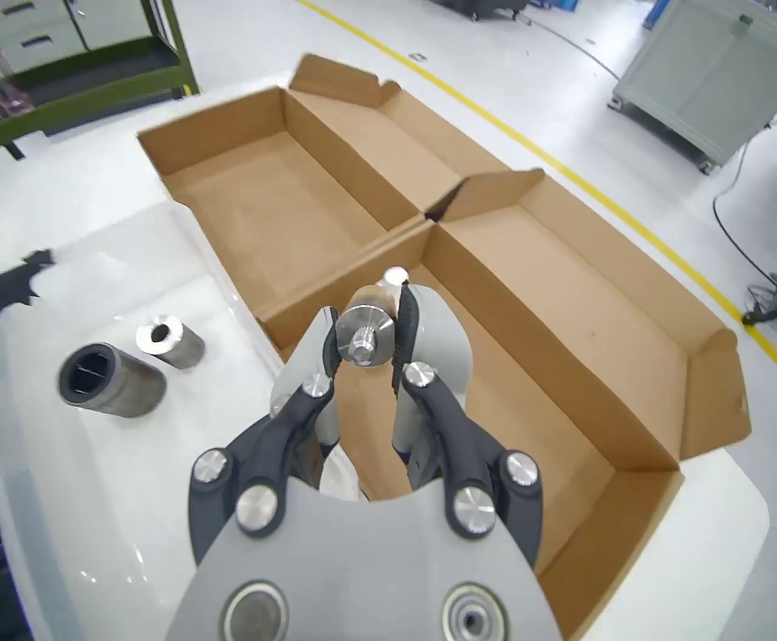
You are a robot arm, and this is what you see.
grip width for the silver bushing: 0.036 metres
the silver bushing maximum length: 0.059 metres
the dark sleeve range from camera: 0.215 metres
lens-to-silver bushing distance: 0.251 metres
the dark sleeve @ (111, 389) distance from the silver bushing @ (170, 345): 0.052 metres
